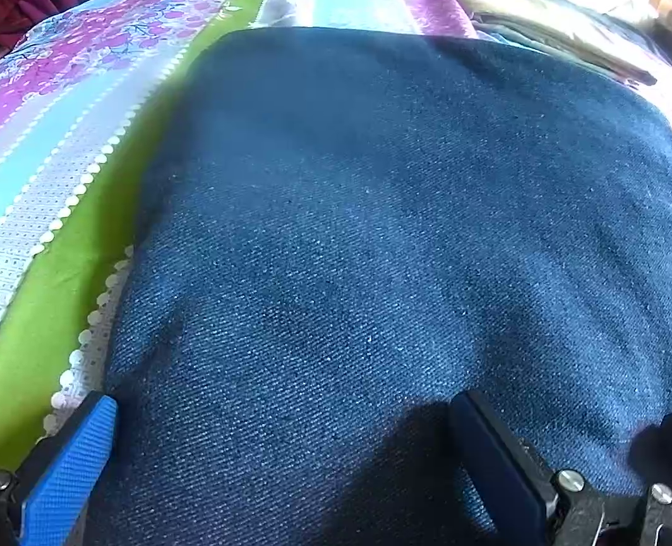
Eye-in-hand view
I'm trying to tell which is farther from the camera, the surface at [51, 66] or the surface at [176, 248].
The surface at [51, 66]

Is distance camera to the surface at [183, 476] smaller than 20 centimetres? Write 1 for yes and 0 for no.
1

What is the distance between the camera and the surface at [218, 457]? Measure in centimetres. No need to be exact. Spell it out.
Eight centimetres

What is the distance between the camera and the surface at [556, 358]? Measure in centimetres. No need to be exact. Spell it out.
Ten centimetres

